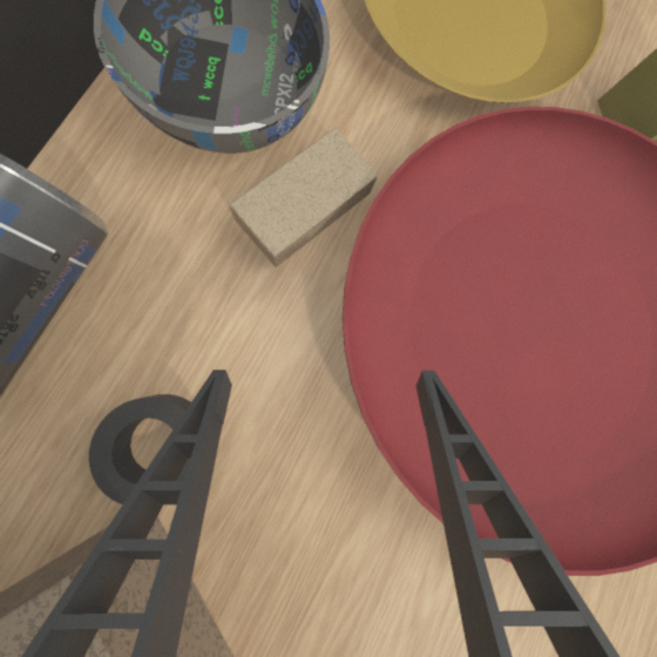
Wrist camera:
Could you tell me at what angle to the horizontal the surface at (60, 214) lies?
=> roughly 61°
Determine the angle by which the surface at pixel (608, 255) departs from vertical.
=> roughly 90°
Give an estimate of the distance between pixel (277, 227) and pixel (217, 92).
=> roughly 10.4 cm
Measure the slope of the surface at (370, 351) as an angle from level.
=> roughly 27°
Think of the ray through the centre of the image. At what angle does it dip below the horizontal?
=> roughly 81°
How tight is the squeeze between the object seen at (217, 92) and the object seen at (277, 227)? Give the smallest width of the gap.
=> roughly 1.3 cm
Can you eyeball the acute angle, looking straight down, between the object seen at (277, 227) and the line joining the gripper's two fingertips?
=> roughly 41°
